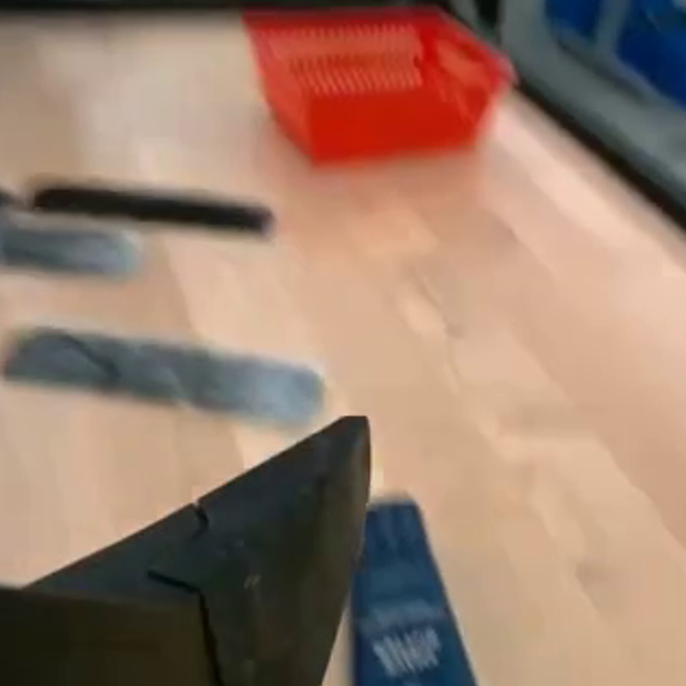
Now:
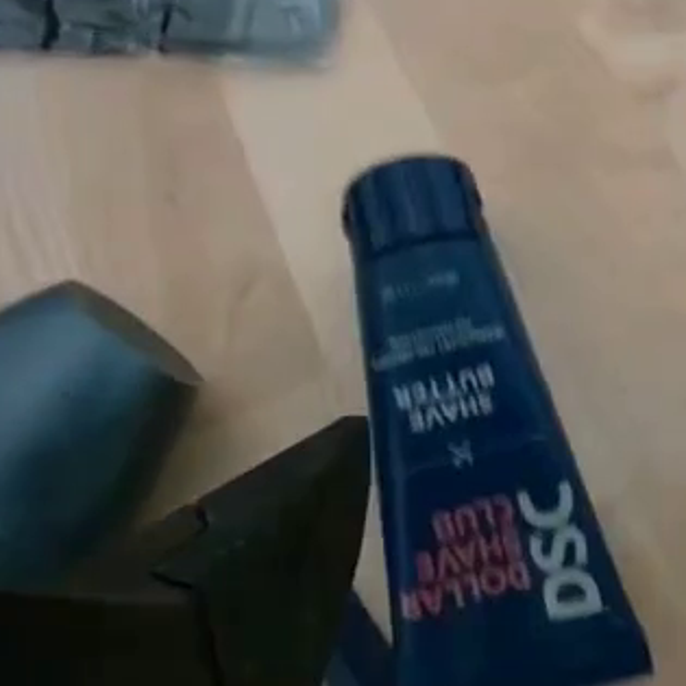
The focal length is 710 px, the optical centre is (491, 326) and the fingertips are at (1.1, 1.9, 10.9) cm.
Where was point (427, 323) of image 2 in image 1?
[397, 600]
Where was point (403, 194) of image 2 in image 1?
[389, 523]
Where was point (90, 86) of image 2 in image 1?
[133, 421]
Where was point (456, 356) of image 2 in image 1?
[413, 624]
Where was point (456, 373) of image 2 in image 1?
[412, 634]
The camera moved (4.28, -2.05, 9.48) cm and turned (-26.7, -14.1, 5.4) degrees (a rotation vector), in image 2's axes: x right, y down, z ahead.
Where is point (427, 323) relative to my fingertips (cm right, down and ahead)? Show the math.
Same point in image 1: (397, 600)
Lens distortion: small
With the camera's turn undone = (397, 600) rotated by (26.7, 14.1, -5.4) degrees = (585, 254)
Parallax in x = 585 - 427 = 158 px
Pixels from centre = 585 - 491 = 94 px
Depth = (focal length * move right - pixels from centre * move ahead) / parallax = (710 * 4.28 - 94 * 9.48) / 158 = (3038.8 - 891.12) / 158 = 2147.68 / 158 = 13.6 cm
Right of the camera = (x - centre x) * depth / focal length = (427 - 491) * 13.6 / 710 = -1.2 cm
Down from the camera = (y - centre y) * depth / focal length = (323 - 326) * 13.6 / 710 = -0.1 cm
Offset = (right, down, depth) - fingertips = (-1.2, -0.1, 13.6) - (1.1, 1.9, 10.9) = (-2.3, -2.0, 2.7) cm
Would closing now pinch that exact spot? no
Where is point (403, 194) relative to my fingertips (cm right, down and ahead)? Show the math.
Same point in image 1: (389, 523)
Lens distortion: small
With the camera's turn undone = (389, 523) rotated by (26.7, 14.1, -5.4) degrees = (571, 184)
Parallax in x = 571 - 403 = 168 px
Pixels from centre = 571 - 491 = 80 px
Depth = (focal length * move right - pixels from centre * move ahead) / parallax = (710 * 4.28 - 80 * 9.48) / 168 = (3038.8 - 758.4) / 168 = 2280.4 / 168 = 13.6 cm
Right of the camera = (x - centre x) * depth / focal length = (403 - 491) * 13.6 / 710 = -1.7 cm
Down from the camera = (y - centre y) * depth / focal length = (194 - 326) * 13.6 / 710 = -2.5 cm
Offset = (right, down, depth) - fingertips = (-1.7, -2.5, 13.6) - (1.1, 1.9, 10.9) = (-2.8, -4.4, 2.7) cm
Would closing now pinch that exact spot? no
